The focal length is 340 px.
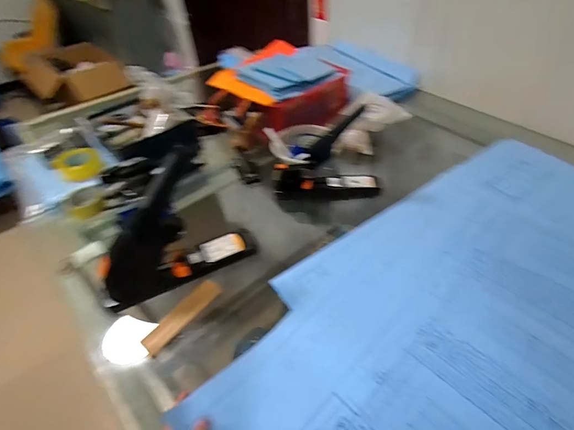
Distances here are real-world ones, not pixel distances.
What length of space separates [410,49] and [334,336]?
1.279 m

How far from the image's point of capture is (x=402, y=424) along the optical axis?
522mm

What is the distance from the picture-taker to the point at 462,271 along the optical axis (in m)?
0.706

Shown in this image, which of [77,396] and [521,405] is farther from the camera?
[77,396]

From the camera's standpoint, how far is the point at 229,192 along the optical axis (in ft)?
6.647

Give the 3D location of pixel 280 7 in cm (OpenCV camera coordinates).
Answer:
(-3.5, -136.1, 224.6)

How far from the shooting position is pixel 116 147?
1.123 metres

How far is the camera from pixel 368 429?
1.732 ft

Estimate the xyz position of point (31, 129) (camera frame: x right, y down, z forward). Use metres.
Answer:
(-1.021, -0.344, 1.474)

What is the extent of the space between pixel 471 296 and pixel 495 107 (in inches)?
37.73

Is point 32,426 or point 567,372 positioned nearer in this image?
point 567,372

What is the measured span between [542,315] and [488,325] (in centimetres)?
11.7

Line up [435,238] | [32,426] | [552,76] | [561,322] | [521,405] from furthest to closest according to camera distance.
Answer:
[32,426]
[552,76]
[435,238]
[561,322]
[521,405]

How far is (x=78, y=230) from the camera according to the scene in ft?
3.405

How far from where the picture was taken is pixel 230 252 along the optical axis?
80.9 centimetres

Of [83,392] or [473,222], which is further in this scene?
[83,392]

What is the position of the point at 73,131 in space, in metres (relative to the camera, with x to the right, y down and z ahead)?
(-0.737, -0.291, 1.263)

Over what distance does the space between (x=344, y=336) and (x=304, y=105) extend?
2.495 feet

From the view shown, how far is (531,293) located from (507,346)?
0.141 meters

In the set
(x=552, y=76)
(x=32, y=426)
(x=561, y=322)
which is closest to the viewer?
(x=561, y=322)

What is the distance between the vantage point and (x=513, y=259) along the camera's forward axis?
0.707m

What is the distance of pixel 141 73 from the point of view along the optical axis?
1.197 m

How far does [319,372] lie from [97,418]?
1301 millimetres
